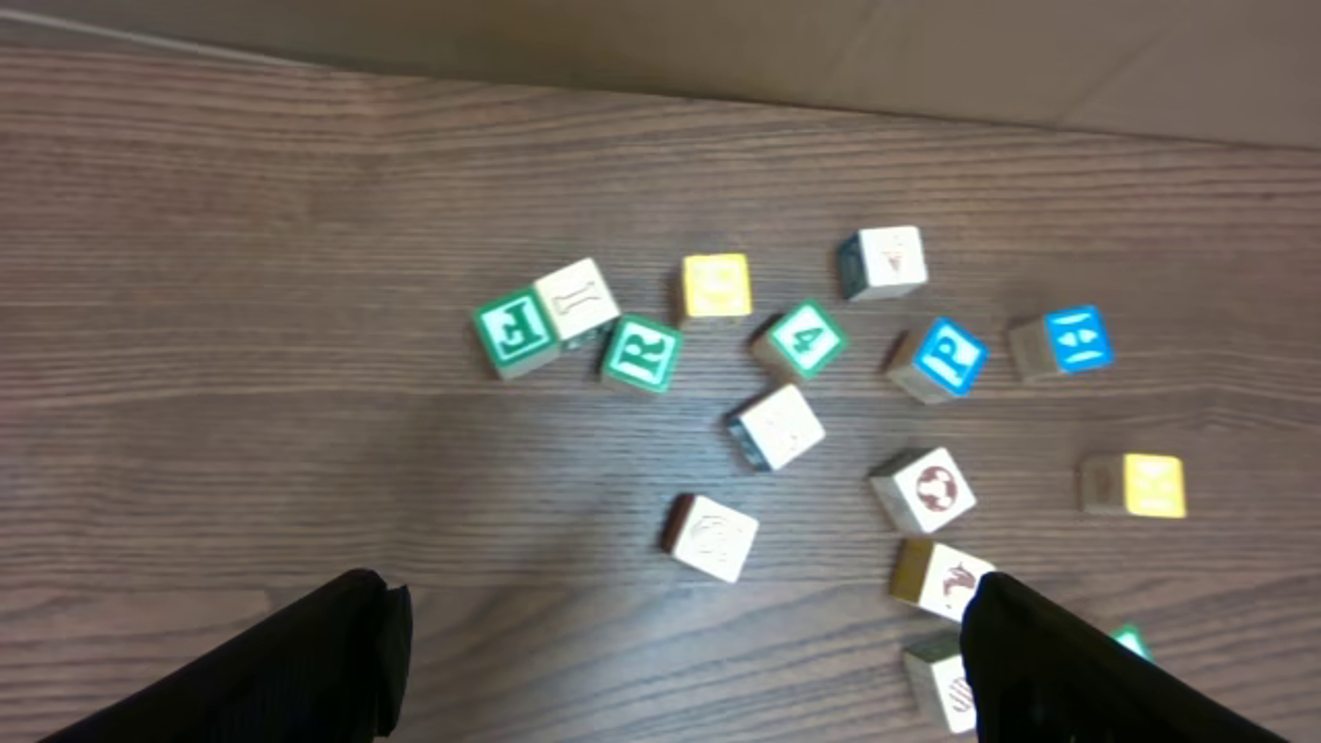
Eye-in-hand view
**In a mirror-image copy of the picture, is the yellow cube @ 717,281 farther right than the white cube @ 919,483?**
Yes

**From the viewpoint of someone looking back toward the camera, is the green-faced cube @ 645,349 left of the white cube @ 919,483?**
No

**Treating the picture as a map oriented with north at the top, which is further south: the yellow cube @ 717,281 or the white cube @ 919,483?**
The white cube

